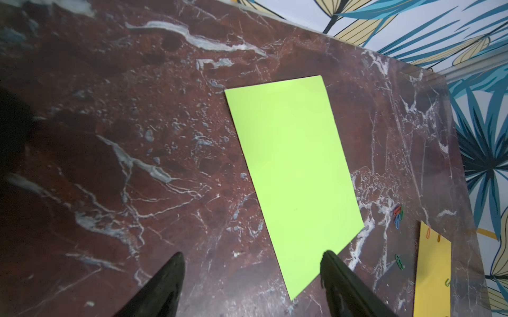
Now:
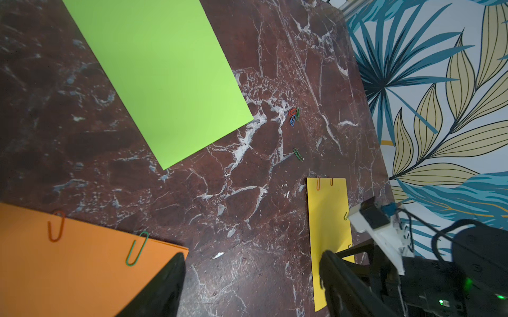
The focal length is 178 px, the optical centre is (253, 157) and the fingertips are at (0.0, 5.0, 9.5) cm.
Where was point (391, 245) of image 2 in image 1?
out of view
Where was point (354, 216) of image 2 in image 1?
out of view
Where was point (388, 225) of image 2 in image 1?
out of view
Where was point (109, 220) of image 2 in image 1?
out of view
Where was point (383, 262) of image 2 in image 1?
out of view
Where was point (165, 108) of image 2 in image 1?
[296, 230]
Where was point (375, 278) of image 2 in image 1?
out of view
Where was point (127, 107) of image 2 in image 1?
[270, 235]
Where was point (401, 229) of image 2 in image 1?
out of view
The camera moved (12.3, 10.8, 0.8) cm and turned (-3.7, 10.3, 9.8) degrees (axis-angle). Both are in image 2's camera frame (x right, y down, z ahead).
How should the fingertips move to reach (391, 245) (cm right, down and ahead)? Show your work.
Same point in image 1: out of view, so can't triangulate
Depth ≈ 25.4 cm
Right of the camera ≈ 19.7 cm
Down from the camera ≈ 11.8 cm
Offset = (right, down, depth) - fingertips = (19.7, 11.8, 25.4) - (0.0, 5.0, 9.5) = (19.7, 6.8, 15.9) cm
Would the fingertips close on that exact spot? no
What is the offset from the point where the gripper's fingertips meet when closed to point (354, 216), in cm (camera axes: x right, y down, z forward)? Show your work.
Same point in image 1: out of view, so can't triangulate
Depth ≈ 26.8 cm
Right of the camera ≈ 15.2 cm
Down from the camera ≈ 8.3 cm
Offset = (right, down, depth) - fingertips = (15.2, 8.3, 26.8) - (0.0, 5.0, 9.5) = (15.2, 3.3, 17.3) cm
Would the fingertips close on that exact spot? no
